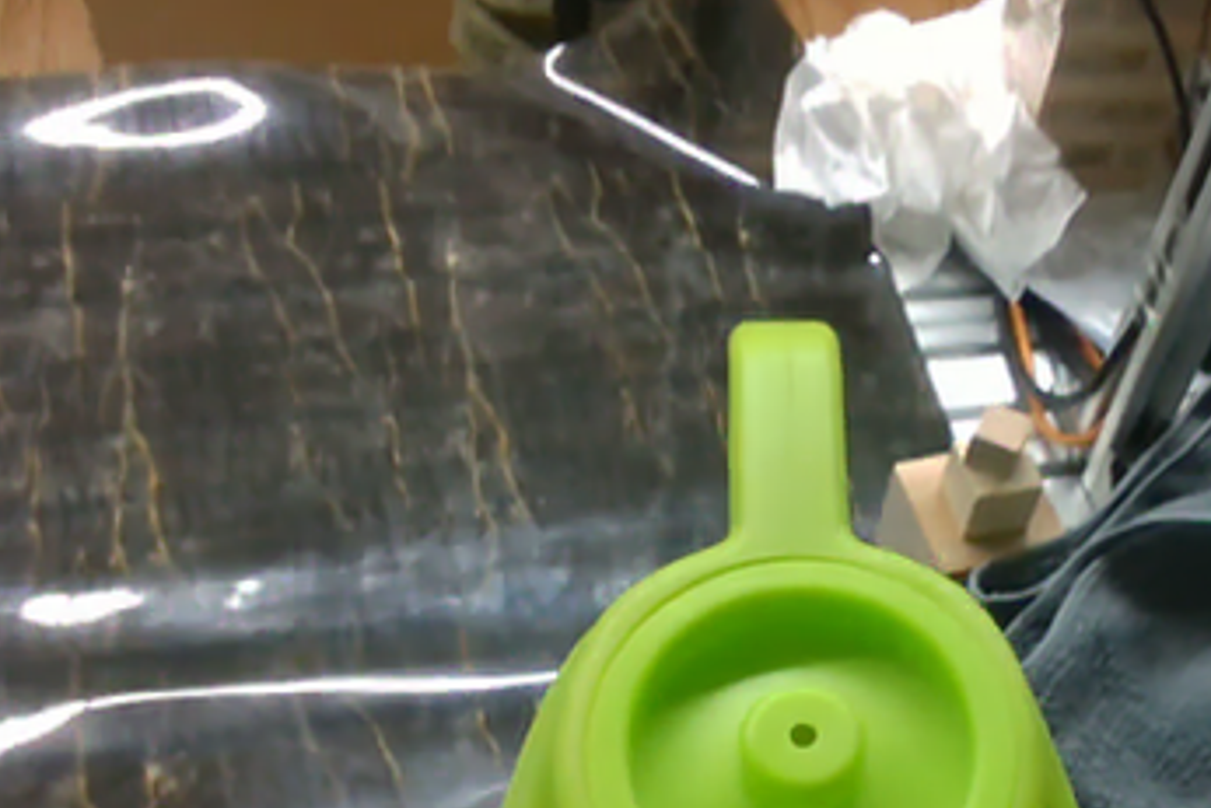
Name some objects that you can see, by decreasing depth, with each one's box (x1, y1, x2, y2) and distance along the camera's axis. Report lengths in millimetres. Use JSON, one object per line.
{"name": "small wooden block", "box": [875, 455, 1064, 581], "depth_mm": 652}
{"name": "small wooden block", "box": [942, 455, 1043, 542], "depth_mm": 630}
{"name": "small wooden block", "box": [962, 406, 1036, 476], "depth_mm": 616}

